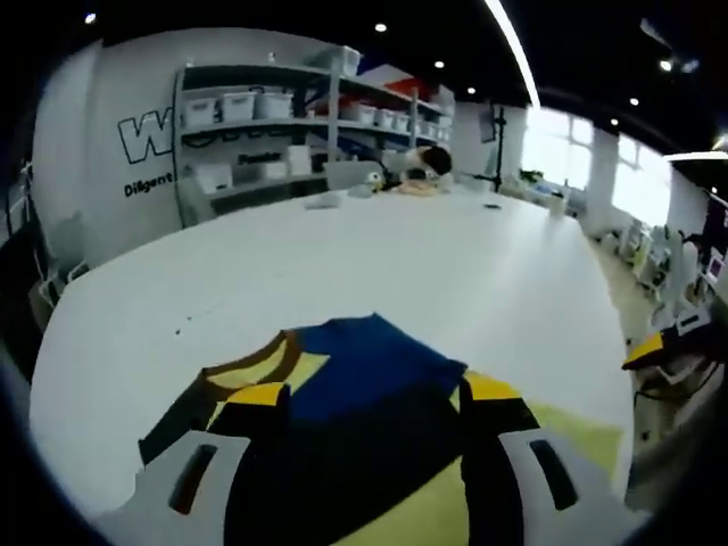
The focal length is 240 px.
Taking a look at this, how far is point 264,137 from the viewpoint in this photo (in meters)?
2.17

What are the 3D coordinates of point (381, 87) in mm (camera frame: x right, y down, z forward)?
(150, -2283, 2337)

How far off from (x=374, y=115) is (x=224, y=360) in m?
3.18

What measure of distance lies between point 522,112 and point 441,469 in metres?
6.37

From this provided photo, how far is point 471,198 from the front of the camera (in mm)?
1197

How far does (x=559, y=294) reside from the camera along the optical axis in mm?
380

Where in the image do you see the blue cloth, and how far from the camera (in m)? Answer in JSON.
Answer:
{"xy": [364, 364], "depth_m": 0.249}

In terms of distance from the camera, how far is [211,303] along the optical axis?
0.33 meters

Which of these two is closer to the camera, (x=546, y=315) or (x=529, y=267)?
(x=546, y=315)

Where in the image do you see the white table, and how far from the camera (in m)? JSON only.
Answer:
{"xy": [375, 262], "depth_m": 0.474}

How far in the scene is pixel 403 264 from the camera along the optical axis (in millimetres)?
469

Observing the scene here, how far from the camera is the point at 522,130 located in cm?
399.3

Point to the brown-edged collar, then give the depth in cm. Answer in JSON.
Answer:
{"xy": [256, 362], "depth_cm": 24.1}

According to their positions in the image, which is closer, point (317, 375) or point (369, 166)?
point (317, 375)

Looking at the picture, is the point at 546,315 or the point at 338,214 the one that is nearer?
the point at 546,315

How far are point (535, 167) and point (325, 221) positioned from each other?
5.56 m

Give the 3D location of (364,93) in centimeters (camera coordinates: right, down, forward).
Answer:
(-6.4, -236.5, 256.9)

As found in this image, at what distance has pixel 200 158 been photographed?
5.708 ft

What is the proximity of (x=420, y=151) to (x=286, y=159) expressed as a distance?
126.6cm

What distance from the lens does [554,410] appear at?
0.572ft
